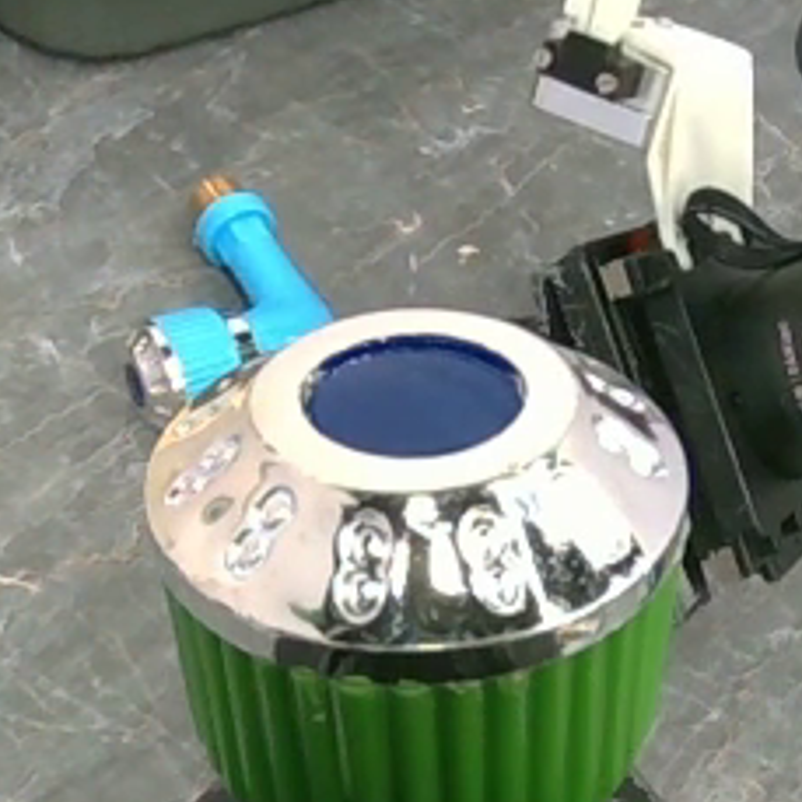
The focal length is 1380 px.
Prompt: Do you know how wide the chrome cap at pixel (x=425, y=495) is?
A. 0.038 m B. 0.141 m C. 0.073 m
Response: A

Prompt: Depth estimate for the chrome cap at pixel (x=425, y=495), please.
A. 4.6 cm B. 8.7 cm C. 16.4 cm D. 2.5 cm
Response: B

